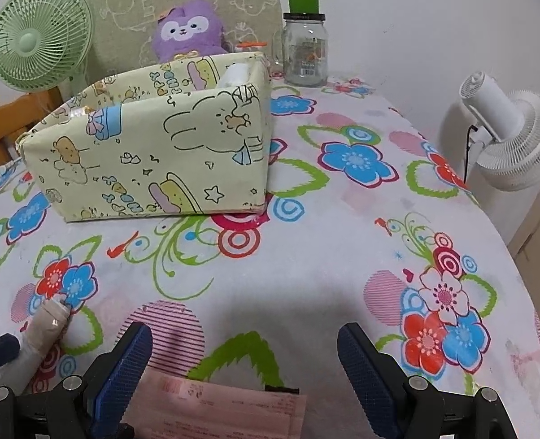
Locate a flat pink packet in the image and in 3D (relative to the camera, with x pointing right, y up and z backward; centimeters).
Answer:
(221, 420), at (-2.0, -8.8, -9.7)

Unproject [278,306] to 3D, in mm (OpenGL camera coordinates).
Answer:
(5, -49, -151)

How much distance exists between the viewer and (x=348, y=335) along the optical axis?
101mm

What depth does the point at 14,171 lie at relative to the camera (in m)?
0.334

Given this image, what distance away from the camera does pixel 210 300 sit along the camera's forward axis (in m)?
0.155

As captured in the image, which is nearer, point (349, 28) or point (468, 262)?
point (468, 262)

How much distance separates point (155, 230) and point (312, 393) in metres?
0.158

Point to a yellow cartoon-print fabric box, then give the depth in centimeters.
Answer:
(156, 152), 16.2 centimeters

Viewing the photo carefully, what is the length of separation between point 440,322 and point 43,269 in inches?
11.75

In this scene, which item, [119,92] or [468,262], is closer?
[468,262]

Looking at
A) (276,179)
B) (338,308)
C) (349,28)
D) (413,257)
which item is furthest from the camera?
(349,28)

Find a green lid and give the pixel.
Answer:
(304, 1)

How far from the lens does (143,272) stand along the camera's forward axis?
17.0 cm

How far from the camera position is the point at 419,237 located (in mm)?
186

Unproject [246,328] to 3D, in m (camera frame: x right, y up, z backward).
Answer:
(-0.012, -0.059, -0.141)

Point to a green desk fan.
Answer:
(36, 39)

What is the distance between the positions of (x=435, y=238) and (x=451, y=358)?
94 mm

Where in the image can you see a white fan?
[516,137]

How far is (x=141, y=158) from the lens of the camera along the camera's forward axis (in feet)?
0.535

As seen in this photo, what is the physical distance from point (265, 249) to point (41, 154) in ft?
0.602

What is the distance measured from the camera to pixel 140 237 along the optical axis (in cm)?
19.4

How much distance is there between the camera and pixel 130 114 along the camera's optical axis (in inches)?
5.55

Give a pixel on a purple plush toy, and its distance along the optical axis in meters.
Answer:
(183,30), 0.396 meters
